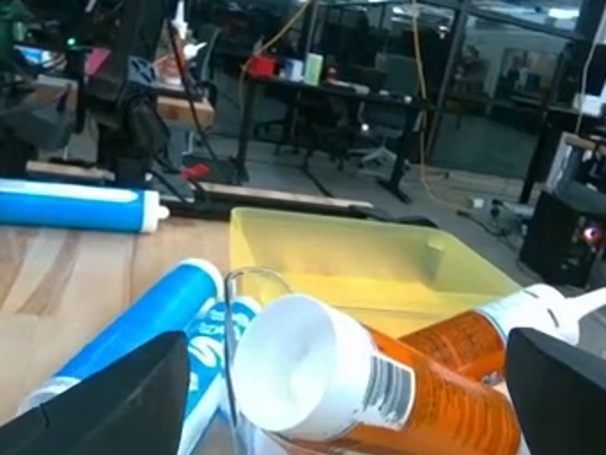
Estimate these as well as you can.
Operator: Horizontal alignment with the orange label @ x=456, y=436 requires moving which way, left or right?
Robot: Right
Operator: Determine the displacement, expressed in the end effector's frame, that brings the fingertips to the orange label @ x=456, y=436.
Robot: 1.9 inches to the right / 3.6 inches down / 3.7 inches forward
